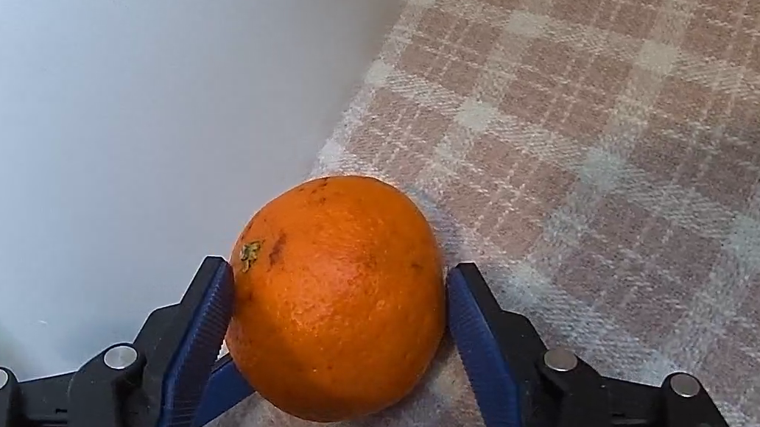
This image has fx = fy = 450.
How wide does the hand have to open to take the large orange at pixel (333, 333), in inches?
2.1
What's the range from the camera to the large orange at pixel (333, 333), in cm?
9.6
